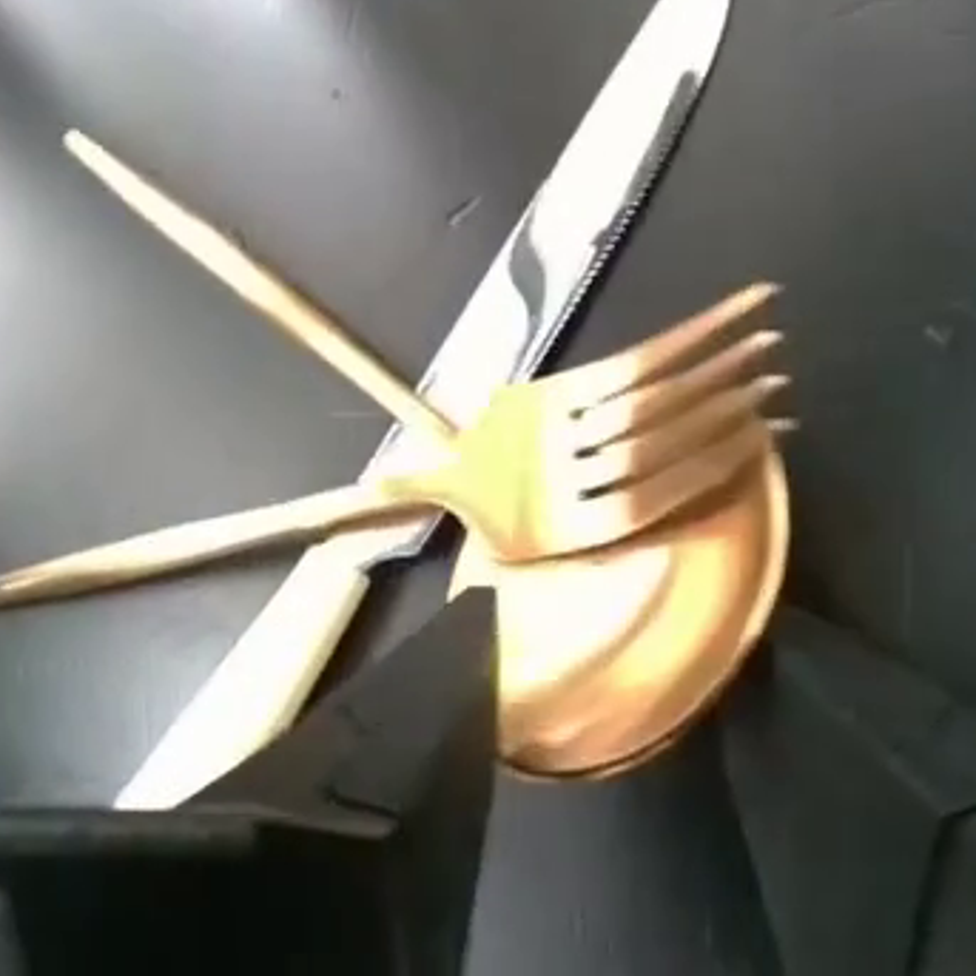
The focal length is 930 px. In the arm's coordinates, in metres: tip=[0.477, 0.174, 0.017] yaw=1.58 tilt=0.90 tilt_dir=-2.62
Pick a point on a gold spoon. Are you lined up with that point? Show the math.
Gold spoon: at (661, 613)
Where the gripper would land if lowered vertically: (615, 625)
Gap right in the image: about 0.012 m
Gap up in the image: about -0.004 m
Image right, in the arm's axes = (cos(yaw), sin(yaw)) = (cos(1.58), sin(1.58)) = (-0.009, 1.000)
Image up, in the arm's axes = (-sin(yaw), cos(yaw)) = (-1.000, -0.009)
Move = gap right * image right + gap up * image up = 0.012 * (-0.009, 1.000) + (-0.004) * (-1.000, -0.009) = (0.004, 0.012) m
Goal = tip + move = (0.477, 0.174) + (0.004, 0.012) = (0.481, 0.186) m
Length of the move = sqrt(0.004^2 + 0.012^2) = 0.013 m
Lined up (within 0.02 m)? 0.013 < 0.02, so yes
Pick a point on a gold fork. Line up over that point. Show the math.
Gold fork: at (633, 425)
Where the gripper would land if lowered vertically: (615, 625)
Gap right in the image: about 0.011 m
Gap up in the image: about 0.016 m
Image right, in the arm's axes = (cos(yaw), sin(yaw)) = (cos(1.58), sin(1.58)) = (-0.009, 1.000)
Image up, in the arm's axes = (-sin(yaw), cos(yaw)) = (-1.000, -0.009)
Move = gap right * image right + gap up * image up = 0.011 * (-0.009, 1.000) + 0.016 * (-1.000, -0.009) = (-0.016, 0.011) m
Goal = tip + move = (0.477, 0.174) + (-0.016, 0.011) = (0.461, 0.185) m
Length of the move = sqrt((-0.016)^2 + 0.011^2) = 0.019 m
Lined up before moving (within 0.02 m)? 0.019 < 0.02, so yes
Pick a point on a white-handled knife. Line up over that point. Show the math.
White-handled knife: at (570, 194)
Where the gripper would land if lowered vertically: (615, 625)
Gap right in the image: about -0.005 m
Gap up in the image: about 0.065 m
Image right, in the arm's axes = (cos(yaw), sin(yaw)) = (cos(1.58), sin(1.58)) = (-0.009, 1.000)
Image up, in the arm's axes = (-sin(yaw), cos(yaw)) = (-1.000, -0.009)
Move = gap right * image right + gap up * image up = -0.005 * (-0.009, 1.000) + 0.065 * (-1.000, -0.009) = (-0.065, -0.006) m
Goal = tip + move = (0.477, 0.174) + (-0.065, -0.006) = (0.412, 0.168) m
Length of the move = sqrt((-0.065)^2 + (-0.006)^2) = 0.065 m
Lined up before moving (within 0.02 m)? 0.065 >= 0.02, so no
